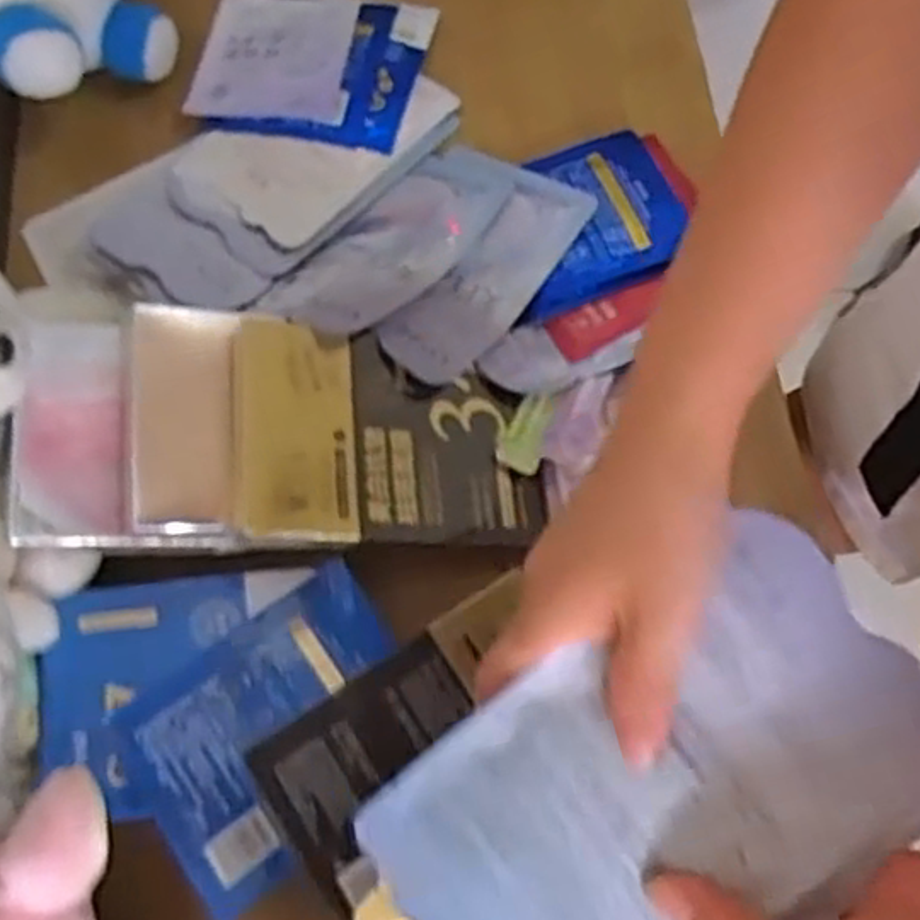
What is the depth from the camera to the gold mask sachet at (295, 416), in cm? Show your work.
Edges: (294, 324), (297, 546)
True size parallel to the image plane ~ 12.5 cm
Size in pixels = sqrt((297 - 294)**2 + (546 - 324)**2) = 222 px
Focal length ~ 1070 px
Depth = focal length * true size / size in pixels = 1070 * 12.5 / 222 = 60.2 cm
